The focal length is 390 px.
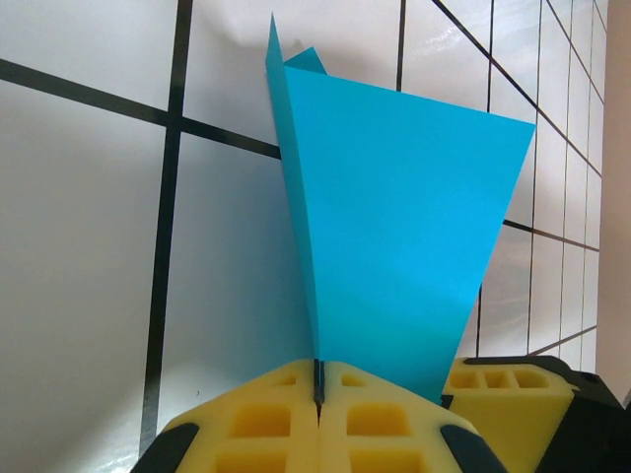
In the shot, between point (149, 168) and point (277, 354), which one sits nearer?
point (149, 168)

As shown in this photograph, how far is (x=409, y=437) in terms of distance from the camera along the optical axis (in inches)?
2.43

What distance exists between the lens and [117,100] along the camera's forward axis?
0.293 ft

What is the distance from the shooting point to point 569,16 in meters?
0.385

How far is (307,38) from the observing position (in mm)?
132

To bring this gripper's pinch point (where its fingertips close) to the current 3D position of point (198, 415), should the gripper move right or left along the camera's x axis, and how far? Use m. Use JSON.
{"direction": "left", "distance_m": 0.021}

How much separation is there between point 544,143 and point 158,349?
350mm

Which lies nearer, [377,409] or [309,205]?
[377,409]

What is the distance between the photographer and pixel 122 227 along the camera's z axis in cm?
9.1

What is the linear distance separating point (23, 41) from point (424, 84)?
0.161 metres

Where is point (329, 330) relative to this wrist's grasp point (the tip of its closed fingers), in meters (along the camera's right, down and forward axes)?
(0.003, -0.008, 0.019)

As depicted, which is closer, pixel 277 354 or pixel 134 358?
pixel 134 358

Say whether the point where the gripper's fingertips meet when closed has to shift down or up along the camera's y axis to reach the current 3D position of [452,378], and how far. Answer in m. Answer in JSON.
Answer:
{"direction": "down", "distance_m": 0.019}

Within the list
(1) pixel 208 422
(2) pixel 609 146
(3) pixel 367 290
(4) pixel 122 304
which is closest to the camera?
(1) pixel 208 422

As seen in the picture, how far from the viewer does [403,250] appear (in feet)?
0.360

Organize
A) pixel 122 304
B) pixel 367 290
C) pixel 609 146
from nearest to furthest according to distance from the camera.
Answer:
pixel 122 304, pixel 367 290, pixel 609 146

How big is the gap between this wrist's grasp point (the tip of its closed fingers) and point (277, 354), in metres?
0.034

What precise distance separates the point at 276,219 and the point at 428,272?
4.9 centimetres

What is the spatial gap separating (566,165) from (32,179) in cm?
44.3

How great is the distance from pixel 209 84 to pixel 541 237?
1.037 feet

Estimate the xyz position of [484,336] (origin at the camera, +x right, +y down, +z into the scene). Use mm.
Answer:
(108, 62, 244)

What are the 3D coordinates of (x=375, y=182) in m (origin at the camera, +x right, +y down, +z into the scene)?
(0.016, -0.015, 0.102)

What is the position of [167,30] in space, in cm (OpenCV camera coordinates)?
(-3.7, -5.3, 9.7)

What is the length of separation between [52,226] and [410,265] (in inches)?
3.48

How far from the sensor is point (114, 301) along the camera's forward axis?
0.090 metres

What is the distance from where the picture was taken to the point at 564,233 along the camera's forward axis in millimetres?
385

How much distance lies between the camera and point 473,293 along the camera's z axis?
11.8 centimetres
